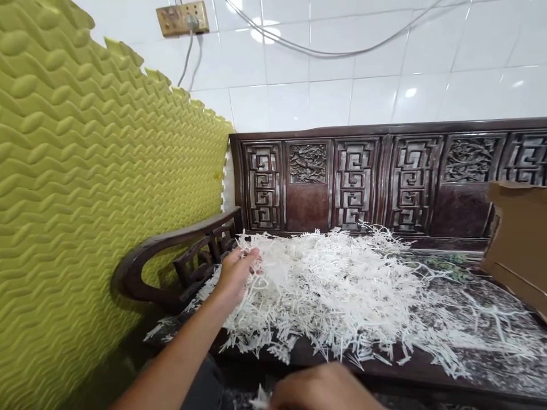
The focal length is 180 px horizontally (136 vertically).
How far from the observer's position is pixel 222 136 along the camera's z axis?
0.709 m

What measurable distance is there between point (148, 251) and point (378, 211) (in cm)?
75.5

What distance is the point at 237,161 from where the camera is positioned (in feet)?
2.591

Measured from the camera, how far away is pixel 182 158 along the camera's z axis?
48.4cm

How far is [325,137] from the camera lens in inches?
26.66

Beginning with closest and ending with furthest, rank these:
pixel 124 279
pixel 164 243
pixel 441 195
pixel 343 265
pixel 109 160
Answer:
pixel 109 160
pixel 124 279
pixel 164 243
pixel 343 265
pixel 441 195

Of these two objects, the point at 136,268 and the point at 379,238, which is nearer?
the point at 136,268

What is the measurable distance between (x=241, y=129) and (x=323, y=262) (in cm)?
75.2

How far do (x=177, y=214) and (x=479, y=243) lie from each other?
1.150 m

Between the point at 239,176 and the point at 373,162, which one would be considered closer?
the point at 373,162

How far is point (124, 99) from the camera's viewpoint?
0.266m

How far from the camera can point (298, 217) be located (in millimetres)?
775

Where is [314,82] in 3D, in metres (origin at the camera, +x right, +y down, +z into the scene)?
(0.144, -0.569, 0.623)

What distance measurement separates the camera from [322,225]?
2.452 feet

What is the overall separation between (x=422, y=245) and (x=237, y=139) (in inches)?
38.29

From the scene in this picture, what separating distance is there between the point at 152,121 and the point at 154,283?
1.801 feet

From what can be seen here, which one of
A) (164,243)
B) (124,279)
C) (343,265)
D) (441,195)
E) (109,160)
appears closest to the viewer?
(109,160)

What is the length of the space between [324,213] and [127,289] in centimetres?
63.7

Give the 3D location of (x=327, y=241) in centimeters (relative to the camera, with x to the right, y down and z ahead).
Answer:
(20.6, 18.3, 65.1)

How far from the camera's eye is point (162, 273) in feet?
1.895

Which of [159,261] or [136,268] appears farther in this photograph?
[159,261]

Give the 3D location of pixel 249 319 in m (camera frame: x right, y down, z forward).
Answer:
(-0.052, 0.343, 0.406)

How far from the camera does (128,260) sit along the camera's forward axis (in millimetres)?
377
